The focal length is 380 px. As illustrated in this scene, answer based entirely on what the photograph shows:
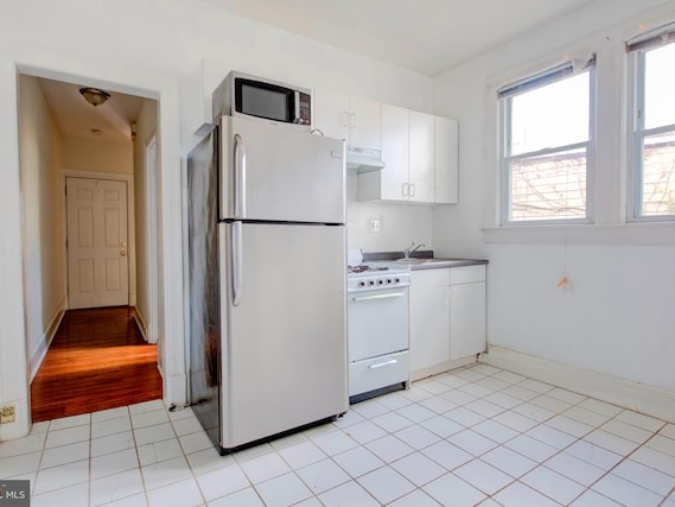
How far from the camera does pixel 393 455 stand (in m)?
1.92

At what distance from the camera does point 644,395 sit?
239 cm

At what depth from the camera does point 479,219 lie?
3.34 meters

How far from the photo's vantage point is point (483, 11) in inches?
104

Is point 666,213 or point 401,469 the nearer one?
point 401,469

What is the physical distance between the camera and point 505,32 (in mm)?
2938

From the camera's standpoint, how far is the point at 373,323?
8.33 ft

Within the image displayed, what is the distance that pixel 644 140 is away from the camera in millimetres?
2425

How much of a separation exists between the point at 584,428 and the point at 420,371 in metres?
1.03

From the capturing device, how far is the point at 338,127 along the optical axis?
277 cm

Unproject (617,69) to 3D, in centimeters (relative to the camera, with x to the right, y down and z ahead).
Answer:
(177, -116, 248)

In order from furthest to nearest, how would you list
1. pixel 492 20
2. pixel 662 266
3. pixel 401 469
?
1. pixel 492 20
2. pixel 662 266
3. pixel 401 469

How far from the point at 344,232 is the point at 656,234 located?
1855 mm

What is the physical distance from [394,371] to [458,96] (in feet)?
8.15

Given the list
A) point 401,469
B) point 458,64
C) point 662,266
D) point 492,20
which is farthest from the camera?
point 458,64

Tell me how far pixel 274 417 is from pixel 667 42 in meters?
3.08

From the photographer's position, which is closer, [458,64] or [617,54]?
[617,54]

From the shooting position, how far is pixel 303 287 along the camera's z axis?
206 cm

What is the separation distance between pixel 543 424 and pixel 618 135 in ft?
6.05

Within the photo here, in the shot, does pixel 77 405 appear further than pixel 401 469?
Yes

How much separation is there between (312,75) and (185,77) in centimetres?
100

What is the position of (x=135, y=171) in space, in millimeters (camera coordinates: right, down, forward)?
(-2673, -1083, 5020)

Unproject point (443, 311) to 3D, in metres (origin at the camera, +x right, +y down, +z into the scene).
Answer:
(0.81, 0.45, 2.98)
